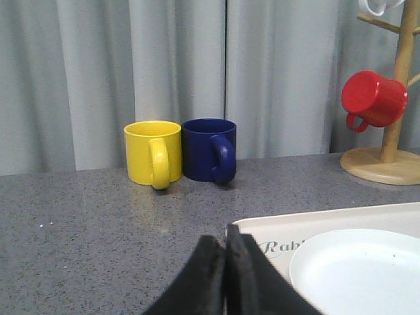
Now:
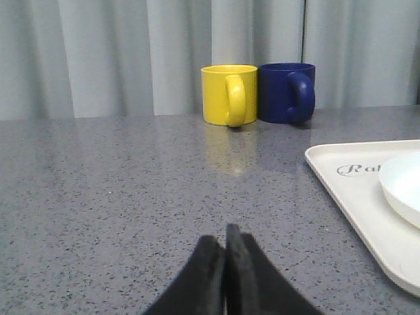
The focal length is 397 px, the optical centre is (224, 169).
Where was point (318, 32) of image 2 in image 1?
[239, 89]
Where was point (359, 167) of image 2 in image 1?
[275, 245]
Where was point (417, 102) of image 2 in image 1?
[331, 150]
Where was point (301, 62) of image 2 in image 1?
[224, 117]
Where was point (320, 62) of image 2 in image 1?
[242, 116]
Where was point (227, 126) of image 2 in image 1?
[151, 187]
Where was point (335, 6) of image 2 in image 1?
[254, 65]
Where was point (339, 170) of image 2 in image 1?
hidden
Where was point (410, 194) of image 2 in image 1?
[318, 282]
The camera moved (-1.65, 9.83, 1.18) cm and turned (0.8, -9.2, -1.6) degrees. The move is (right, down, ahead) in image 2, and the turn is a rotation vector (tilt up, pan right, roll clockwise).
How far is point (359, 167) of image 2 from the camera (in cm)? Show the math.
Match in image 1: (275, 245)
Lens distortion: small
Without the rotation = (275, 245) rotated by (-0.8, 9.2, 1.6) degrees = (340, 256)
Disparity in y = 256 - 167 = 89 px
Pixels from centre = 256 - 169 = 87 px
Depth = (focal length * move down - pixels from centre * move ahead) / disparity = (397 * 9.83 - 87 * 1.18) / 89 = (3902.51 - 102.66) / 89 = 3799.85 / 89 = 42.7 cm
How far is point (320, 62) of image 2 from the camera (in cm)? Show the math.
Match in image 1: (242, 116)
Lens distortion: small
Without the rotation = (242, 116) rotated by (-0.8, 9.2, 1.6) degrees = (308, 122)
Disparity in y = 122 - 62 = 60 px
Pixels from centre = 122 - 169 = -47 px
Depth = (focal length * move down - pixels from centre * move ahead) / disparity = (397 * 9.83 - (-47) * 1.18) / 60 = (3902.51 - (-55.46)) / 60 = 3957.97 / 60 = 66.0 cm
